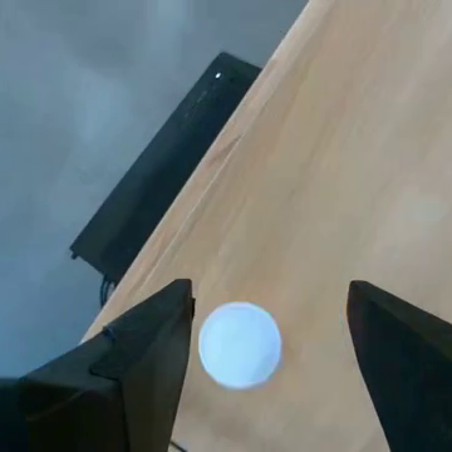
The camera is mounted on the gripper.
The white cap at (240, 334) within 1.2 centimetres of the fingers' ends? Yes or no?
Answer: No.
